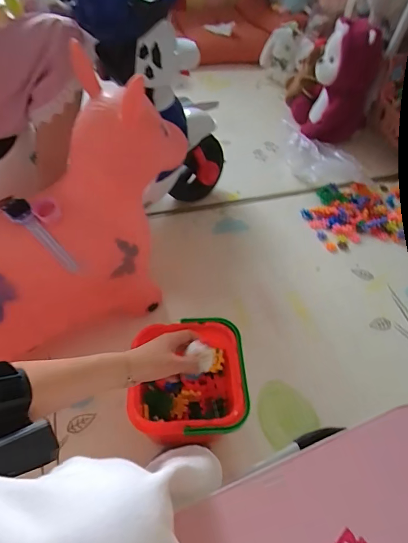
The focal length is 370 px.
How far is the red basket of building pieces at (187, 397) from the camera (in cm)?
60.9
